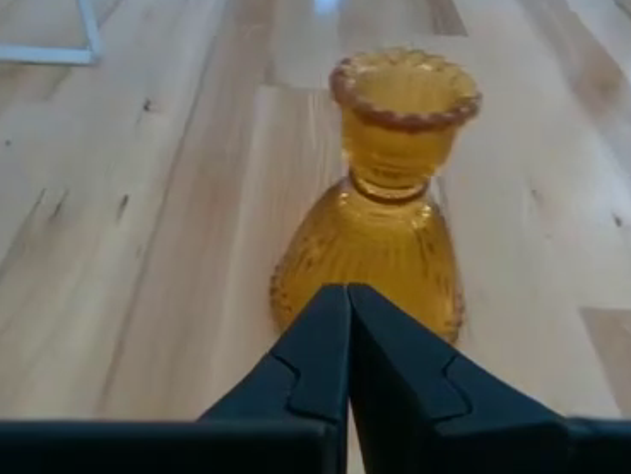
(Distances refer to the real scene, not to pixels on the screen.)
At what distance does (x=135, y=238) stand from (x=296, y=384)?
176 mm

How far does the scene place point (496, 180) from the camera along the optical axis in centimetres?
27.0

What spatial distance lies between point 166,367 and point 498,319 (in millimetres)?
121

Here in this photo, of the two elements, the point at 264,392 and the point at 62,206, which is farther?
the point at 62,206

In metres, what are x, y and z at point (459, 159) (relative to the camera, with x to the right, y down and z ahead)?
(0.072, -0.039, 0.280)

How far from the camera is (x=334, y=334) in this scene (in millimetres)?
81

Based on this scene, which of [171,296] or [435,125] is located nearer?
[435,125]

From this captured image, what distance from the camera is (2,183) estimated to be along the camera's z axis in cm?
24.5

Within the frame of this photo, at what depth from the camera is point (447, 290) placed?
18.7 cm

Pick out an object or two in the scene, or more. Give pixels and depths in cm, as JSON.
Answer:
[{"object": "amber holder", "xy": [383, 185], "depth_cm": 15.8}]

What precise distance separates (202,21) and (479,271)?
26.6 centimetres

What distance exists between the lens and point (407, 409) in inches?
2.57

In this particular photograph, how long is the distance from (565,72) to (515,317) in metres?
0.213

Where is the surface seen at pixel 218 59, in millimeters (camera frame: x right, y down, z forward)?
(-61, -111, 340)

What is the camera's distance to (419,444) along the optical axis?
6.2cm

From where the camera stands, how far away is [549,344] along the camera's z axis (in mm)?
203

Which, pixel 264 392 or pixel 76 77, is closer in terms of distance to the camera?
pixel 264 392

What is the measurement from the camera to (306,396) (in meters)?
0.064
